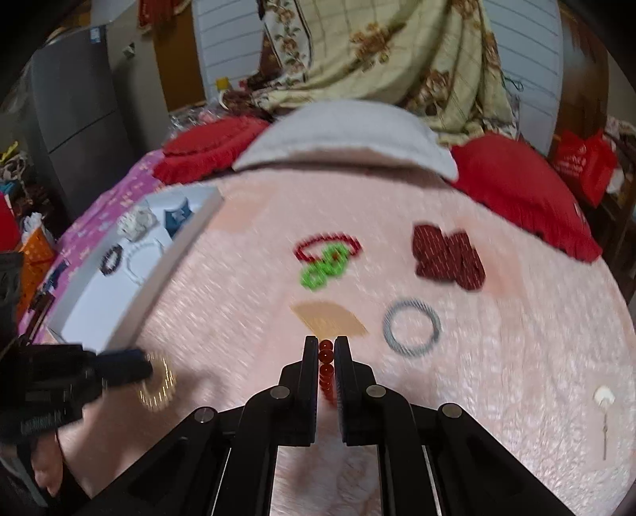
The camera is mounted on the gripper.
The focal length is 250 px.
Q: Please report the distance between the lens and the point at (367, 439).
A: 6.7 centimetres from the camera.
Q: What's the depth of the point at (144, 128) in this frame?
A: The camera is 114.8 centimetres from the point at (144, 128).
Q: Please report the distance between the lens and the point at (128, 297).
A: Maybe 25.7 centimetres.
